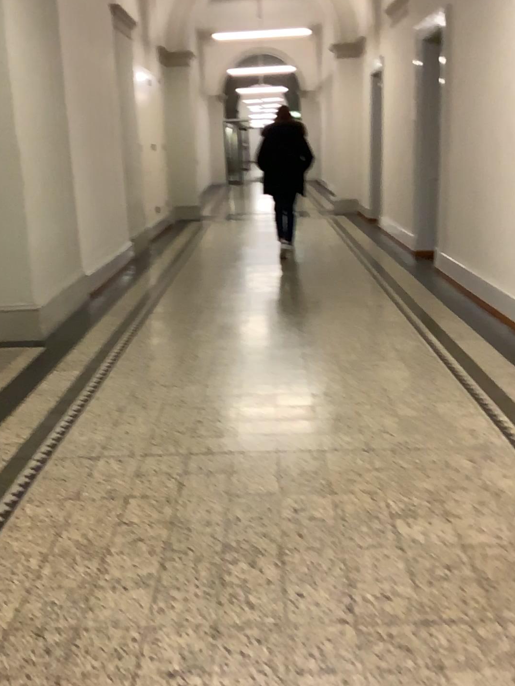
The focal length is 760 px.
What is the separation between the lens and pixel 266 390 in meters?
4.31

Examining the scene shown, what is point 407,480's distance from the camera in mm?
3158

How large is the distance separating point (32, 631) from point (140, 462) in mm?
1184

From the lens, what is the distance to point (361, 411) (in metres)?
3.95

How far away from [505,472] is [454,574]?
0.84m

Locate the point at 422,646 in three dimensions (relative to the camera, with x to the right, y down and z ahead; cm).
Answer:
(45, 83, 216)

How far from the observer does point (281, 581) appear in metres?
2.48

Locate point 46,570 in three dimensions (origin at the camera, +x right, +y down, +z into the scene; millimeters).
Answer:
(-701, 755, 2574)

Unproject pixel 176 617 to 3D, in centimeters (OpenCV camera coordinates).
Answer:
(-24, 81, 231)

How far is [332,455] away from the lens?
11.2 feet

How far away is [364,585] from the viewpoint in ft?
8.03

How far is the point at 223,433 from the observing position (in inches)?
146

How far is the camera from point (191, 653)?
2148 mm

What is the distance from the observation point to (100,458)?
3.45 m
